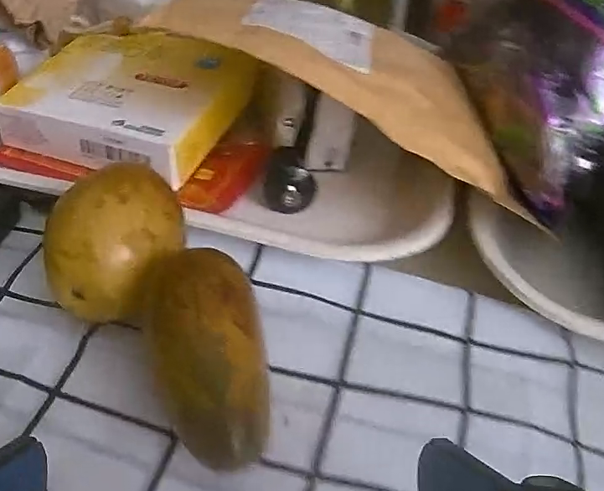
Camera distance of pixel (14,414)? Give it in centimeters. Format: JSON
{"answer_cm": 19.0}

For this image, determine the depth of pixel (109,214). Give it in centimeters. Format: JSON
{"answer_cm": 20.2}

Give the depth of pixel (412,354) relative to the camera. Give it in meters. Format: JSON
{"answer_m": 0.235}

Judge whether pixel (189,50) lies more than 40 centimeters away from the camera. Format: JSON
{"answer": false}

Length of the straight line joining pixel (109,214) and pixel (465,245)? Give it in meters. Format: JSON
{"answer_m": 0.164}

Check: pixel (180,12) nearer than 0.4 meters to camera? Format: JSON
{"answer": true}

